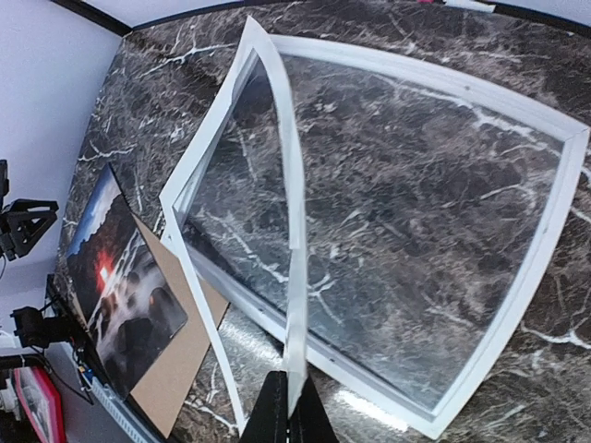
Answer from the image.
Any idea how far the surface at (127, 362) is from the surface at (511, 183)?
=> 627 mm
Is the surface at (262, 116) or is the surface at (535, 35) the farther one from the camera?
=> the surface at (262, 116)
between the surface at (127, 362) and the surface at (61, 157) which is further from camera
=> the surface at (61, 157)
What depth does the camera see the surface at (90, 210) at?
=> 601 mm
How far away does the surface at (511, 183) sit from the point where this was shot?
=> 245 mm
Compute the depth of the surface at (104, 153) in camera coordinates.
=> 599 mm
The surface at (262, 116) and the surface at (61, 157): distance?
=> 637 mm
